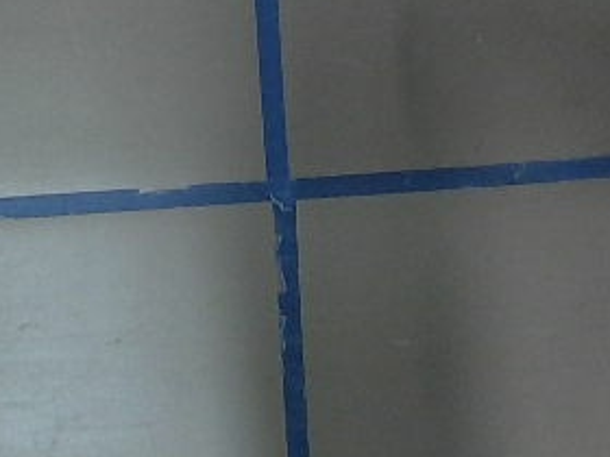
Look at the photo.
Q1. Please tell me the depth of the surface at 371,144 as seen from the camera. (in cm)
A1. 45.2 centimeters.

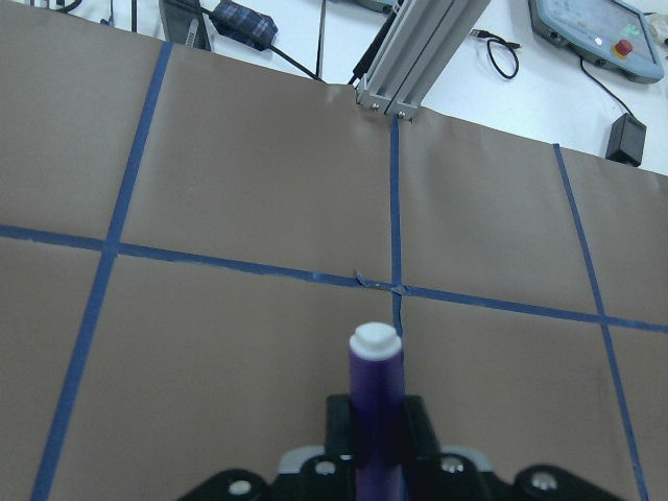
Q2. Please tell me the depth of the surface at 215,296 as seen from the camera. (in cm)
A2. 38.7 centimeters.

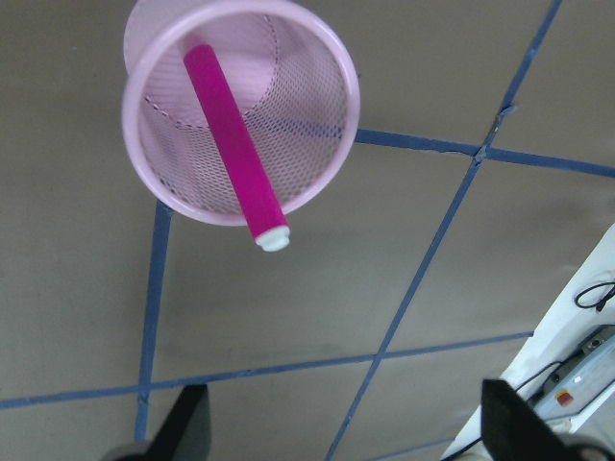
Q3. Please tell me the depth of the surface at 101,110 as seen from the camera. (in cm)
A3. 23.9 centimeters.

